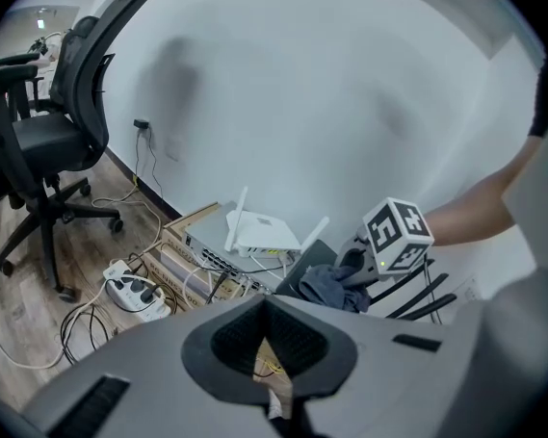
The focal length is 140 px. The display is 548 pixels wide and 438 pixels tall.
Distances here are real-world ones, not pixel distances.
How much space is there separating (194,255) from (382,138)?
1.783 ft

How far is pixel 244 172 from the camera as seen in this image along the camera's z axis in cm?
46.5

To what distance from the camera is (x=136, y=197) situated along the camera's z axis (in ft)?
2.128

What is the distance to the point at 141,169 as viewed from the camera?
631 mm

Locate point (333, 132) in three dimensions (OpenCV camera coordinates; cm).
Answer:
(16.2, -23.3, 34.7)

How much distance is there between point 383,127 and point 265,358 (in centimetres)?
71.3

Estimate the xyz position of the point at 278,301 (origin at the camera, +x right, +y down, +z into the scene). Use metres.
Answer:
(0.004, 0.058, 0.094)

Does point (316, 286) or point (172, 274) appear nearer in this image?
point (316, 286)

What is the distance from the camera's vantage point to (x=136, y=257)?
0.342 metres

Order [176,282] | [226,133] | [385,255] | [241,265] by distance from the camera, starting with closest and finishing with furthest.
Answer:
[385,255]
[241,265]
[176,282]
[226,133]

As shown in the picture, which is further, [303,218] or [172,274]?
[303,218]

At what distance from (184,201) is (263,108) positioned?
513mm

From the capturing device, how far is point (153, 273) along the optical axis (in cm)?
32.8

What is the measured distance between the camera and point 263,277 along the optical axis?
27.1 cm

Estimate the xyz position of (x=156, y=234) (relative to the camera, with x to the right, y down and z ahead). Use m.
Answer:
(-0.559, 0.071, 0.570)

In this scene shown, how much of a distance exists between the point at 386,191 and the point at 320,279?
1.066 ft

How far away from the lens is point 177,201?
61.7cm

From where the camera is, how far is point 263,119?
382 mm

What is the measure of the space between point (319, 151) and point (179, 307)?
589mm

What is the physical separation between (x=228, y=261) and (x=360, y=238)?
239 mm

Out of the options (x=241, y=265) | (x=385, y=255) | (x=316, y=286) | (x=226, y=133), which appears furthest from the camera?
(x=226, y=133)

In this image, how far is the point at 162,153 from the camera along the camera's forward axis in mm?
537

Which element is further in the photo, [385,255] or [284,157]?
[284,157]
